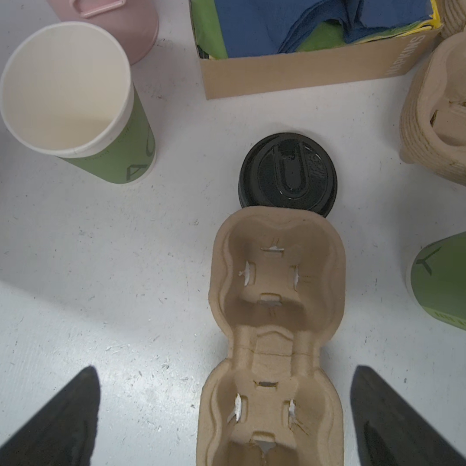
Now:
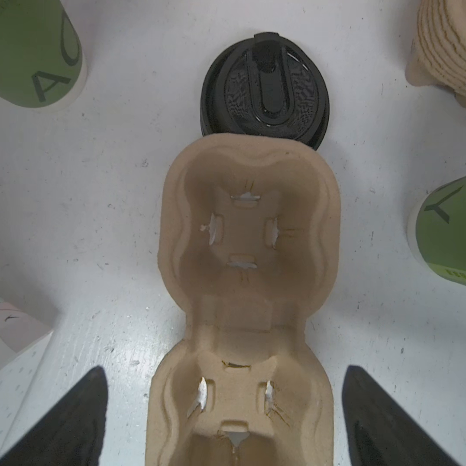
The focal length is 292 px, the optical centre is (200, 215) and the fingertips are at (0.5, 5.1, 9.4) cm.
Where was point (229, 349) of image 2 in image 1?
[260, 369]
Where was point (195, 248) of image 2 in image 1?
[235, 289]
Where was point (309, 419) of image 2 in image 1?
[323, 428]
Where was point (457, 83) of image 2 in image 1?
[433, 169]
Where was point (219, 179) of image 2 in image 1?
[253, 237]
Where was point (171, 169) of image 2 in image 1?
[219, 231]
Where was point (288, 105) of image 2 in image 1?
[305, 183]
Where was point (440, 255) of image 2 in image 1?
[429, 300]
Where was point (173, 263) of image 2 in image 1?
[219, 300]
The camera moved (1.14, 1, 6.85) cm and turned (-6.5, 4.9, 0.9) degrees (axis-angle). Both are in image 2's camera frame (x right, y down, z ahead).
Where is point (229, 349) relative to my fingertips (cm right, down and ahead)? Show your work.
In image 1: (260, 369)
Lens distortion: small, but non-square pixels can throw off triangulation
Estimated depth ≈ 16.6 cm
Right of the camera ≈ 1.6 cm
Down from the camera ≈ 7.2 cm
Offset = (right, down, depth) − fingertips = (1.6, 7.2, 16.6) − (0.5, 5.1, 9.4) = (1.1, 2.1, 7.2) cm
Would closing now pinch that exact spot? no
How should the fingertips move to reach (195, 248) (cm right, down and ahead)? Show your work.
In image 1: (235, 289)
Lens distortion: small
With the camera's turn undone = (235, 289) rotated by (6.5, -4.9, -0.9) degrees = (210, 254)
Shift in x = 210 − 195 = 15 px
Pixels from centre = 210 − 200 = 10 px
Depth = (focal length × move right − pixels from centre × move ahead) ÷ shift = (292 × 1.14 − 10 × 6.85) ÷ 15 = (332.88 − 68.5) ÷ 15 = 264.38 ÷ 15 = 17.6 cm
Right of the camera = (x − centre x) × depth ÷ focal length = (195 − 200) × 17.6 ÷ 292 = -0.3 cm
Down from the camera = (y − centre y) × depth ÷ focal length = (248 − 215) × 17.6 ÷ 292 = 2.0 cm
Offset = (right, down, depth) − fingertips = (-0.3, 2.0, 17.6) − (0.5, 5.1, 9.4) = (-0.8, -3.1, 8.2) cm
Would closing now pinch that exact spot? no
